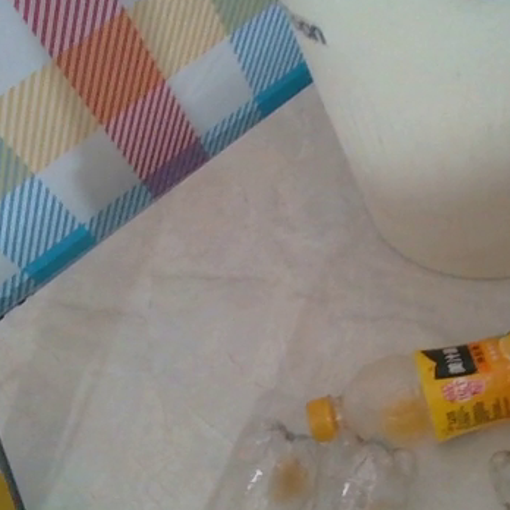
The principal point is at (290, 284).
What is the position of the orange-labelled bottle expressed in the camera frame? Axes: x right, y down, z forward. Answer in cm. (12.8, 5.8, 35.9)
